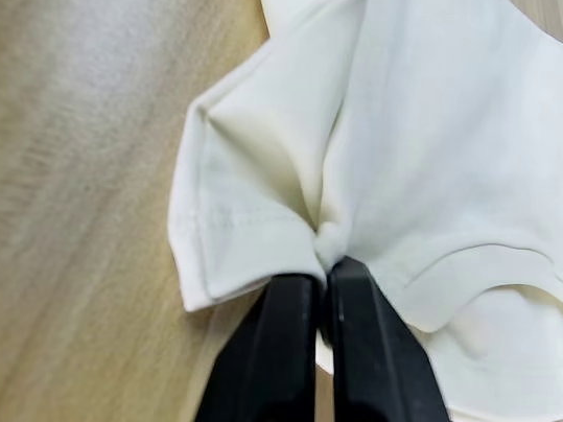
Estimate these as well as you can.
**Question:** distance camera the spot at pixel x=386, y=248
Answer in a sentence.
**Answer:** Its depth is about 108 millimeters.

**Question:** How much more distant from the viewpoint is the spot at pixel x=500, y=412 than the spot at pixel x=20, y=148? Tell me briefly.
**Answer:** Approximately 37 millimeters.

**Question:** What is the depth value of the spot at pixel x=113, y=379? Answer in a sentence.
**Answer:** It's roughly 77 millimeters from the lens.

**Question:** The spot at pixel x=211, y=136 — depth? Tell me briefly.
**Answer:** Roughly 93 millimeters.

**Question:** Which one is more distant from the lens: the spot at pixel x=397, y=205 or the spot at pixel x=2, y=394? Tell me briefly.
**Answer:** The spot at pixel x=397, y=205, by depth.

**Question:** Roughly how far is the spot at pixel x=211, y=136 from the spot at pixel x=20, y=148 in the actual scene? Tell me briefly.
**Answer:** Close to 47 millimeters.

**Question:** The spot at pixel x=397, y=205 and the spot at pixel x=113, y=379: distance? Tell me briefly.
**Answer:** Roughly 100 millimeters in a straight line.

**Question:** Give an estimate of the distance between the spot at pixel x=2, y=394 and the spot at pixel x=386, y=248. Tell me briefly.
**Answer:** Roughly 111 millimeters in a straight line.

